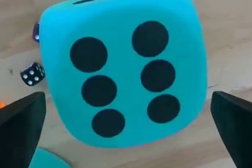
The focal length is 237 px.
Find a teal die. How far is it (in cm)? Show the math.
Location: (121, 60)
Endpoints: (48, 84), (205, 49)
Apparent size = sqrt((205 - 48)^2 + (84 - 49)^2) = 161 px
Real size ≈ 7.5 cm
Distance = focal length * real size / apparent size = 237 * 7.5 / 161 = 11.0 cm
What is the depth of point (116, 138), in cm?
12.2
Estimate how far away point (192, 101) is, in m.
0.118
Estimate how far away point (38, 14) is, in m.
0.179
